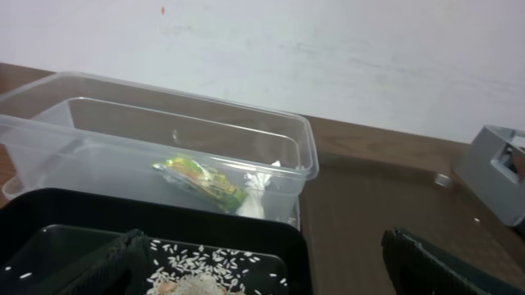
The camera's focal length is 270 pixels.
Prompt: From the fingertips, how far forward (along the gripper axis) is the black tray @ (x=59, y=222), in cm? Tell me briefly.
Response: Something like 13.4 cm.

Prompt: Relative to the gripper, is the black tray @ (x=59, y=222) on the left?
Response: yes

